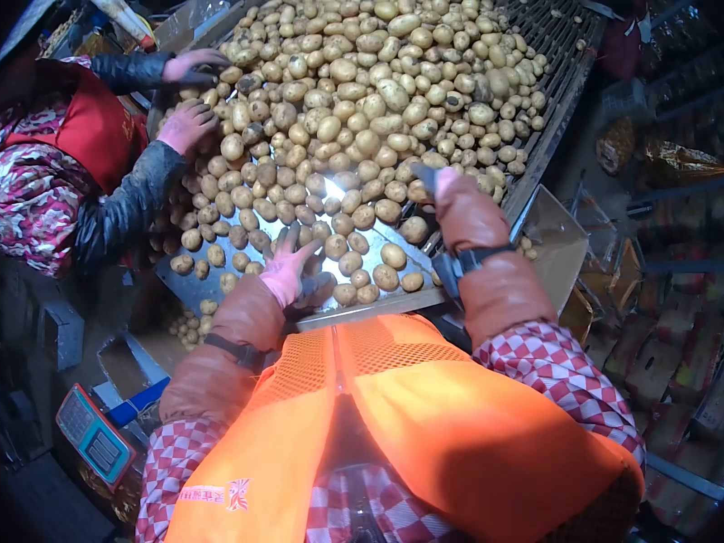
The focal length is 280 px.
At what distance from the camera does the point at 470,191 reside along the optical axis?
379 millimetres

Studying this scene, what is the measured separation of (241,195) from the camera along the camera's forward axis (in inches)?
20.76

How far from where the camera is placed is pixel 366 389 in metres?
0.22

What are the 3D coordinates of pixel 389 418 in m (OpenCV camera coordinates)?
(0.020, 0.108, 0.184)

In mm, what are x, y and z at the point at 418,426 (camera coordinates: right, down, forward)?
(39, 109, 171)

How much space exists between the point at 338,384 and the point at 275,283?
0.836 ft

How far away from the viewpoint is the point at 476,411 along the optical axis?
173 mm

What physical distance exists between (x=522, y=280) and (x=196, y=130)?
596 mm

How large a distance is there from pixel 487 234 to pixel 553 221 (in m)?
0.45

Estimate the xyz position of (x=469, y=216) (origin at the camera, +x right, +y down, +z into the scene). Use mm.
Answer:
(153, -78, 372)

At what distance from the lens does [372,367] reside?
255 millimetres

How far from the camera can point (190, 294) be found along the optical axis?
1.856ft

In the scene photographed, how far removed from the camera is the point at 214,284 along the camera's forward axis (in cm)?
56.6

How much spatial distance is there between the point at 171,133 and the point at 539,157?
80.7cm

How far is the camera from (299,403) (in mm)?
228

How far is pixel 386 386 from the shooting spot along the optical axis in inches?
8.68
